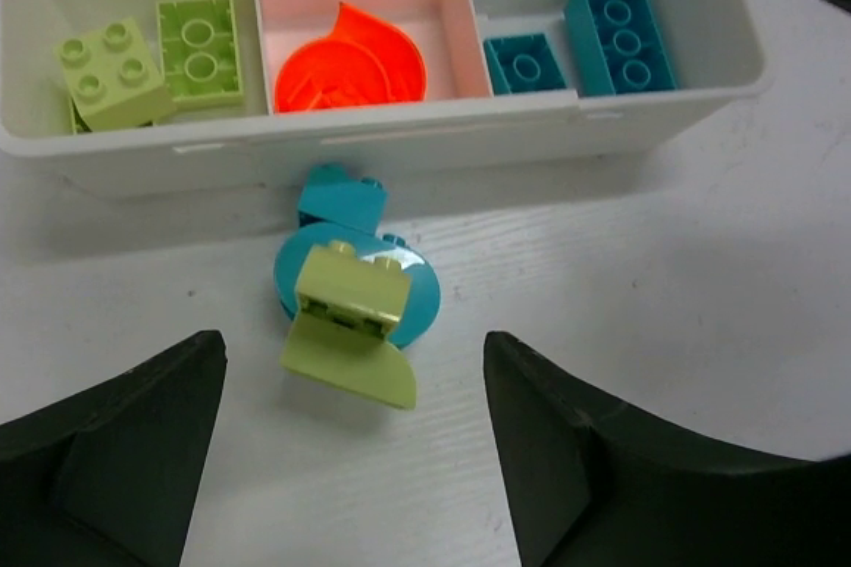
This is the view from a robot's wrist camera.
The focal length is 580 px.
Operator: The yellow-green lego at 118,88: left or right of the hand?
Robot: left
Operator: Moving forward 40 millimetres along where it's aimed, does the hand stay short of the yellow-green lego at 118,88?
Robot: yes
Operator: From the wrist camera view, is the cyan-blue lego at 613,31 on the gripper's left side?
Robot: no
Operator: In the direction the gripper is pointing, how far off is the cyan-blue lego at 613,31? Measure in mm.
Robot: approximately 172 millimetres
